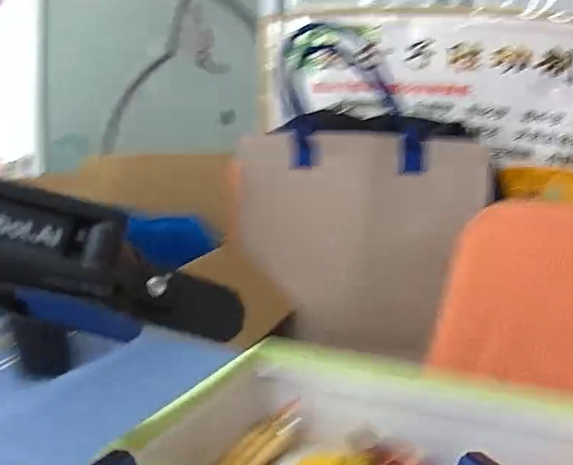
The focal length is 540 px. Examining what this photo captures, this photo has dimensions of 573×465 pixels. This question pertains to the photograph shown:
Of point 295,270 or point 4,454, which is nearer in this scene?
point 4,454

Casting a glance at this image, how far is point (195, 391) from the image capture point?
31.5cm

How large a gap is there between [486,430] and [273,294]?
0.630m

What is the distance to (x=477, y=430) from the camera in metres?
0.309

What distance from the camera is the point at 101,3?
1427 mm

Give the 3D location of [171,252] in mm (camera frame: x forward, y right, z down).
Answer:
(955, -202, 32)

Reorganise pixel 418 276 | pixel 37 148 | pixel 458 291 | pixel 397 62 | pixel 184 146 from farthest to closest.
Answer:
pixel 37 148, pixel 184 146, pixel 397 62, pixel 418 276, pixel 458 291

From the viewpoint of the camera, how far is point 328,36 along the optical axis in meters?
1.103

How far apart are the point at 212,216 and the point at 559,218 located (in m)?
0.577

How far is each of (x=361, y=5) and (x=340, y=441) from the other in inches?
37.24

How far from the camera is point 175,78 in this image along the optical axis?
1.356 m

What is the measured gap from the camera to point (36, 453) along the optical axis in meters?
0.378

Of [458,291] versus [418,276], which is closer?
[458,291]

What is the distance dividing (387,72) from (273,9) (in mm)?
297

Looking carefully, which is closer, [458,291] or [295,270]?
[458,291]

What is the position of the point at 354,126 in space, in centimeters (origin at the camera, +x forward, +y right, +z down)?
(96.4, 11.8, -19.1)

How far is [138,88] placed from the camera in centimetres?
141.8

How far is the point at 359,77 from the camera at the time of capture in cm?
109.2

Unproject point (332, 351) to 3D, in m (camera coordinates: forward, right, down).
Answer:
(0.914, 0.077, 0.201)

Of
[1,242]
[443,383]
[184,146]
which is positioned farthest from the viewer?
[184,146]

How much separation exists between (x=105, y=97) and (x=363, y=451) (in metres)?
1.389

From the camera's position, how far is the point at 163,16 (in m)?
1.337

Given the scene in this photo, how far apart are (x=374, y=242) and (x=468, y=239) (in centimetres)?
19.0
